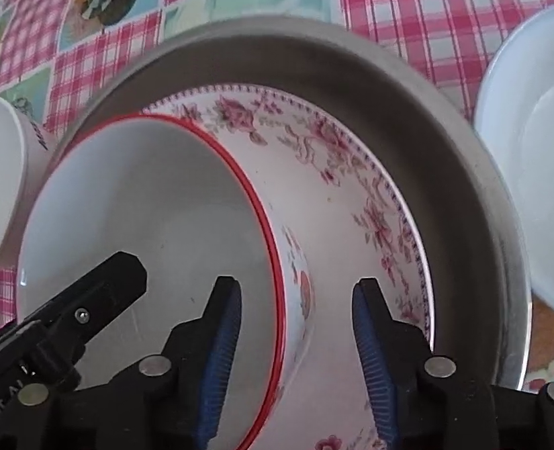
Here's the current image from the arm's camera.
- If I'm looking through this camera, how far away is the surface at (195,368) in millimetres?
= 82
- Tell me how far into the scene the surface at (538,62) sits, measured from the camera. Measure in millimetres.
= 118
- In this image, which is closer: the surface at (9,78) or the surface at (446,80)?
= surface at (446,80)
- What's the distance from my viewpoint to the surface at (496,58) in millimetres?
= 112
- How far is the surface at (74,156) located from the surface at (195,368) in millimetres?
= 87
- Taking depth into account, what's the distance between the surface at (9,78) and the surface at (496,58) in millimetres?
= 414
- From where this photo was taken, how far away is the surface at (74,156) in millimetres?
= 128
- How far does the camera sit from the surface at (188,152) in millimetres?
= 136
